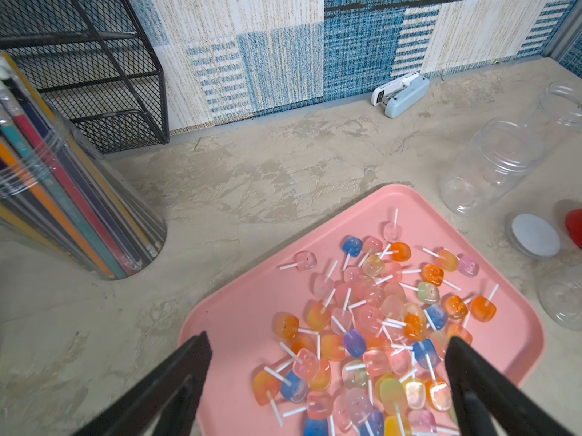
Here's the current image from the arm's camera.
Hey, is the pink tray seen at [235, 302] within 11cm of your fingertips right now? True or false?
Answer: false
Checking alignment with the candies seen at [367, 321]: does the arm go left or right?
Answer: right
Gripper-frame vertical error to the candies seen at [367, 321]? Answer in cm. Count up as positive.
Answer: -11.0
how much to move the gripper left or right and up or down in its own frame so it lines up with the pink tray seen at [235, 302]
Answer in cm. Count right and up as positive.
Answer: (-9.3, -10.1)
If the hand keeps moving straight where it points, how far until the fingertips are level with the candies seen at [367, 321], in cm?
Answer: 10.6
